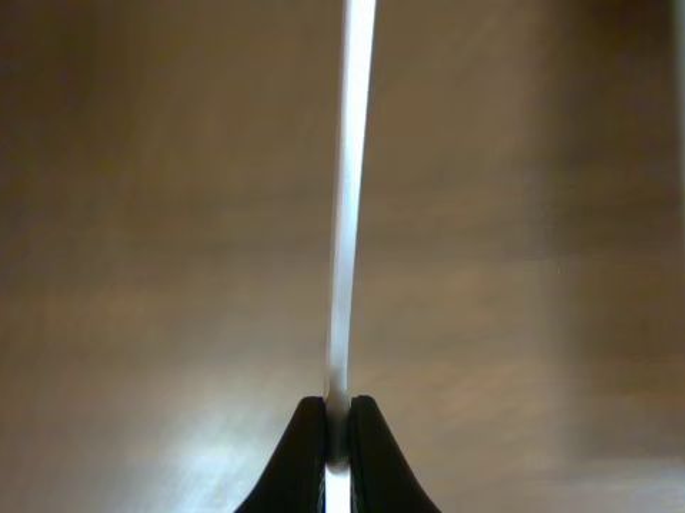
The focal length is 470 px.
How much further from the camera does pixel (397, 314) appear to be than pixel (380, 456)? Answer in a sentence.
Answer: The gap is 5.8 inches.
What is the true 3D distance from pixel (66, 94) to pixel (29, 187)? Tell me briefly.
Answer: Roughly 2.1 inches.
I'd like the distance from the camera to pixel (112, 40). Answer in a sentence.
Answer: It's 8.8 inches away.
For this image, determine the depth of pixel (491, 314). Tell me briefly.
Answer: 8.1 inches or so.
Tell me if pixel (29, 187) is nearer to the camera than 7 inches. (Y/N)
Answer: N
i need the depth for pixel (308, 291)
Tell me briefly.
Answer: 8.7 inches from the camera.
Camera distance of pixel (66, 94)? Answer in a sentence.
Answer: The camera is 9.2 inches from pixel (66, 94).
